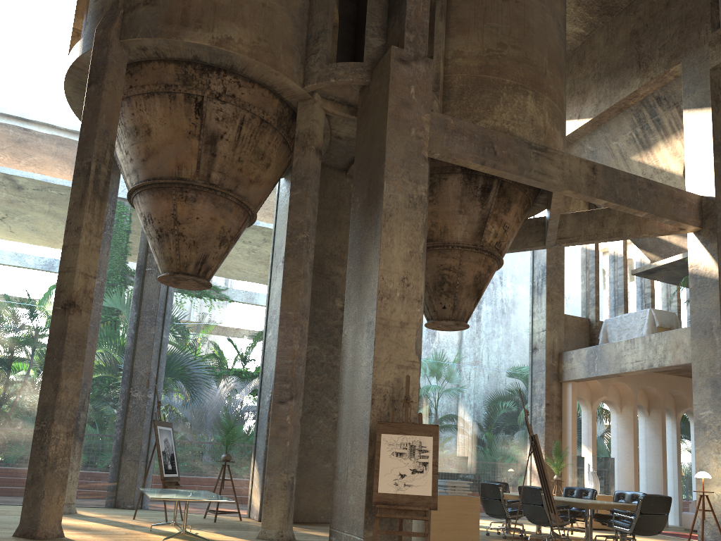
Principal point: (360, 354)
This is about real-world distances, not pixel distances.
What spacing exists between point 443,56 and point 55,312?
22.8 ft

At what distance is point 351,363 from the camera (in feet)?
26.3

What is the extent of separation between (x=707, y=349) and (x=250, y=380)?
37998 millimetres

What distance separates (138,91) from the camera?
8671 millimetres

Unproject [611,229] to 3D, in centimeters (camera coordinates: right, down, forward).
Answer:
(492, -243, 1212)

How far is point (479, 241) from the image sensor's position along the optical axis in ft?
35.4

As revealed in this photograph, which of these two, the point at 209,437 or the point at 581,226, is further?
the point at 209,437

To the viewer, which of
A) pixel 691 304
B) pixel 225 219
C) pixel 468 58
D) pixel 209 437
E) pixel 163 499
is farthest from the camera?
pixel 209 437

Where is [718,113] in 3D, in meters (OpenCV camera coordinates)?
(6.71, -4.52, 11.59)

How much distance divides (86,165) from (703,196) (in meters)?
10.5

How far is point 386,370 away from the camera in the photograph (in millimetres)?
7429

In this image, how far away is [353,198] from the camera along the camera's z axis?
8757mm

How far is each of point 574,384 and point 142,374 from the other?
9737 mm

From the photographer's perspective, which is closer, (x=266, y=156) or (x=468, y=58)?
(x=266, y=156)

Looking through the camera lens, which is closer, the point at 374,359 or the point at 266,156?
the point at 374,359

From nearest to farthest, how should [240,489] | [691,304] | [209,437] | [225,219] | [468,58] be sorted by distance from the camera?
1. [225,219]
2. [468,58]
3. [691,304]
4. [240,489]
5. [209,437]

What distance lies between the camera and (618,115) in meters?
14.3

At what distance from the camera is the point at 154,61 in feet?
27.9

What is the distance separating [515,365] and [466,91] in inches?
2008

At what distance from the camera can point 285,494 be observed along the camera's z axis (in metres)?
8.17

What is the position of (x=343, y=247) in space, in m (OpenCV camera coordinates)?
(-0.30, -1.96, 11.37)

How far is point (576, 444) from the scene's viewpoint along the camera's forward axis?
573 inches

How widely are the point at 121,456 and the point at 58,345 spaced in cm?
455
